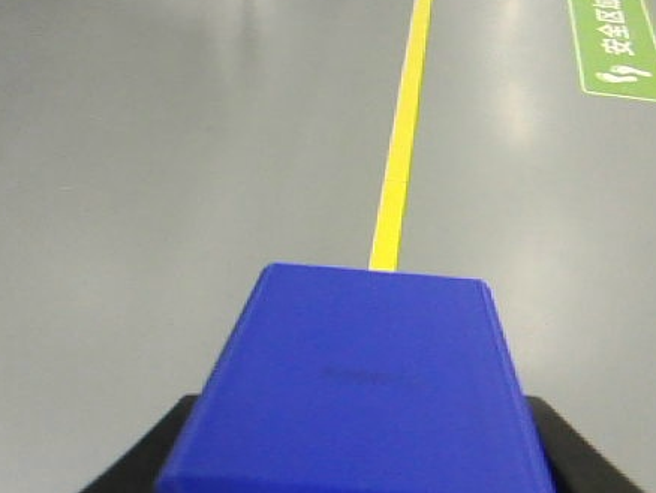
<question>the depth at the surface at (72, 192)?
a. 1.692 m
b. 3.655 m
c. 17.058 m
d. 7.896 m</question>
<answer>a</answer>
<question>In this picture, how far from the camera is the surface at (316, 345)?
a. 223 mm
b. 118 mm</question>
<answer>b</answer>
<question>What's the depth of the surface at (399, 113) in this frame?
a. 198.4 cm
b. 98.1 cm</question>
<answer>a</answer>
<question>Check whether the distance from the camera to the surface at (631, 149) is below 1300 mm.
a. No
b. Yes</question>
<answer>a</answer>
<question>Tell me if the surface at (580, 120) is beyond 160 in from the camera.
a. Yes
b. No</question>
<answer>b</answer>
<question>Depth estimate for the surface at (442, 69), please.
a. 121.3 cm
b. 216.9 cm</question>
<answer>b</answer>
